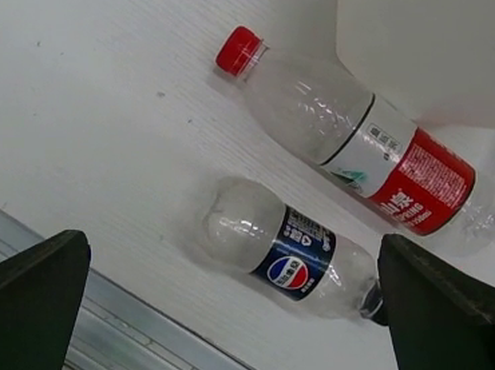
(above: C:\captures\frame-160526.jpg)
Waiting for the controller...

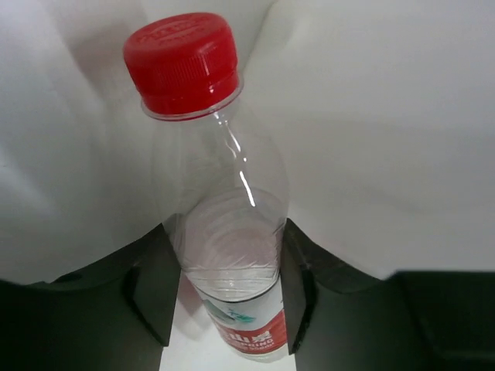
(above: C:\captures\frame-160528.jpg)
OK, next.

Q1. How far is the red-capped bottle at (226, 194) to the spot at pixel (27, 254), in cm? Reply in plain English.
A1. Taking depth into account, the red-capped bottle at (226, 194) and the spot at pixel (27, 254) are 7.4 centimetres apart.

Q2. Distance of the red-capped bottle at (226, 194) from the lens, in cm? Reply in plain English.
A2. Measured from the camera, the red-capped bottle at (226, 194) is 12.1 centimetres away.

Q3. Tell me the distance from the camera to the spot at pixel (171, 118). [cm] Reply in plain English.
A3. The spot at pixel (171, 118) sits 8.7 centimetres from the camera.

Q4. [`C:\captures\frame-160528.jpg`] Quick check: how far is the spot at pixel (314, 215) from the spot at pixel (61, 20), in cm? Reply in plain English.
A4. The actual distance between the spot at pixel (314, 215) and the spot at pixel (61, 20) is close to 13.8 centimetres.

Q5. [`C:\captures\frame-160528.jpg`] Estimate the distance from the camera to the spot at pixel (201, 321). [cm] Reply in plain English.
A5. The z-distance from the camera to the spot at pixel (201, 321) is 23.6 centimetres.

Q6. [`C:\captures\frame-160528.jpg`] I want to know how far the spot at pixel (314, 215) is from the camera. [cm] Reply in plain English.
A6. Relative to the camera, the spot at pixel (314, 215) sits at a depth of 16.7 centimetres.

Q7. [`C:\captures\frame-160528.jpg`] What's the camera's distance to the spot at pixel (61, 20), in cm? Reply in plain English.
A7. Judging by eye, the spot at pixel (61, 20) is 8.9 centimetres from the camera.

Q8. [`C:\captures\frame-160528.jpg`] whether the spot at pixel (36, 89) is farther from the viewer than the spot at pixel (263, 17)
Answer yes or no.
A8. No

